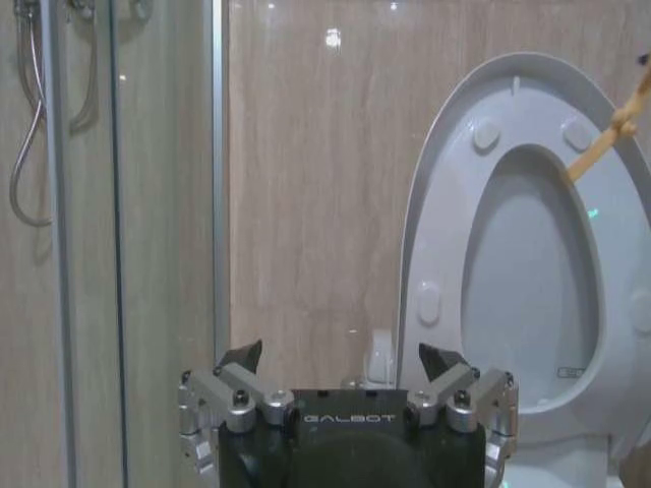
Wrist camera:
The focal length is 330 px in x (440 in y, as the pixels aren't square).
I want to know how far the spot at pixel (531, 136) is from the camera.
52.8 cm or so.
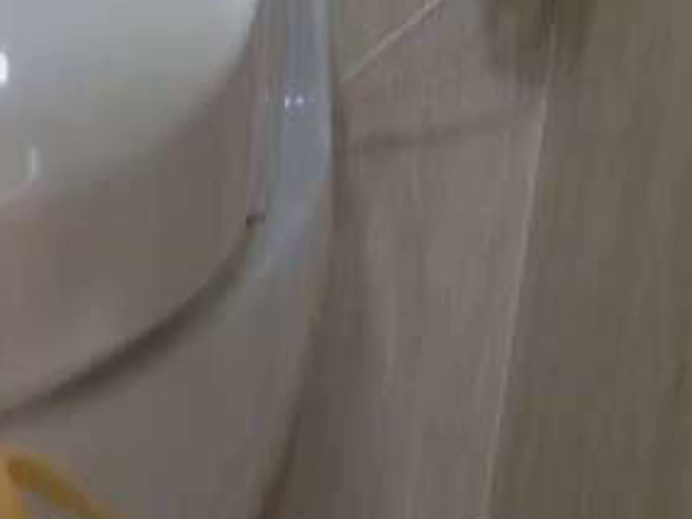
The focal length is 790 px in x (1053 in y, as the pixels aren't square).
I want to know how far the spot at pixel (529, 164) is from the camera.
74.1 cm or so.
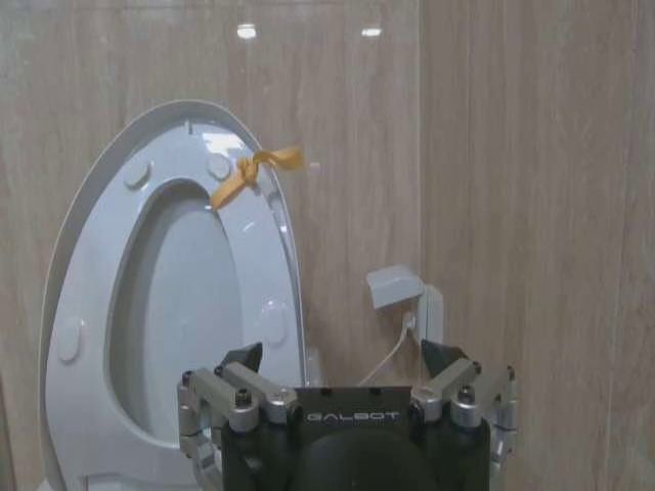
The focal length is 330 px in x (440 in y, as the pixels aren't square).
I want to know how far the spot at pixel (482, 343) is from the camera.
48.1 cm or so.
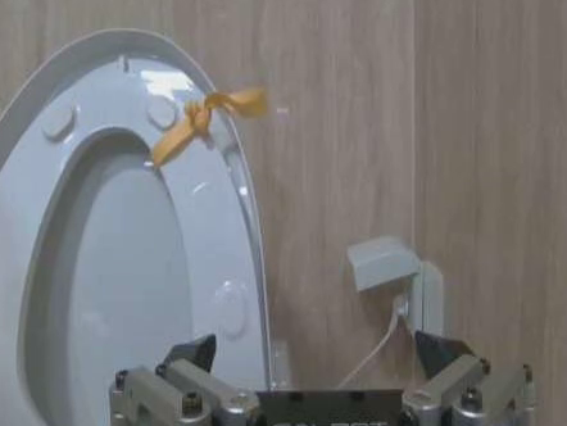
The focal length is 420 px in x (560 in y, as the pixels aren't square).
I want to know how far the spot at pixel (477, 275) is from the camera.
50.5 cm or so.
